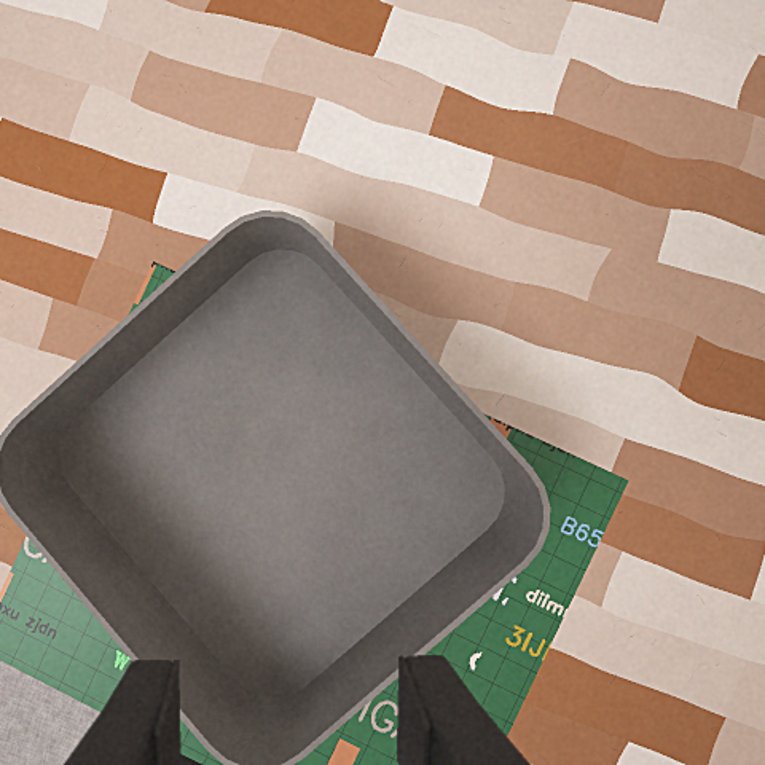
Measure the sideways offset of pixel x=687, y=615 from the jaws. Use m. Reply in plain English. I'd say 0.215 m right.
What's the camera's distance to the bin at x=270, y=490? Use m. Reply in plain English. The bin at x=270, y=490 sits about 0.372 m away.
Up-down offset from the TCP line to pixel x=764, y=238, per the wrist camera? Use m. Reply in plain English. Shift 0.116 m up to line up.
